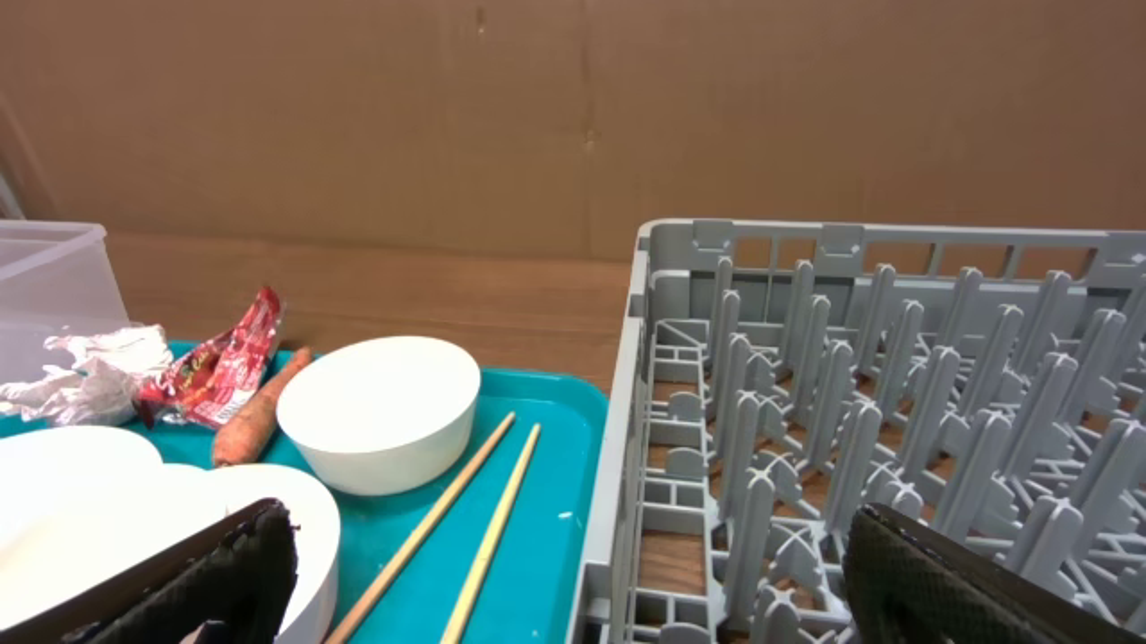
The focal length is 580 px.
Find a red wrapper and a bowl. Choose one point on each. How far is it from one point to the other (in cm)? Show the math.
Red wrapper: pixel (201, 392), depth ≈ 40.9 cm
Bowl: pixel (376, 405), depth ≈ 38.6 cm
Difference in the image plane ≈ 13.3 cm
Depth difference = 40.9 − 38.6 = 2.3 cm
Distance = √(difference in the image plane² + depth difference²) = √(13.3² + 2.3²) = 13.5 cm
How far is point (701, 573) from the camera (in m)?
0.288
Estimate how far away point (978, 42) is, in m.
0.473
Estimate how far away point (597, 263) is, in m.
0.628
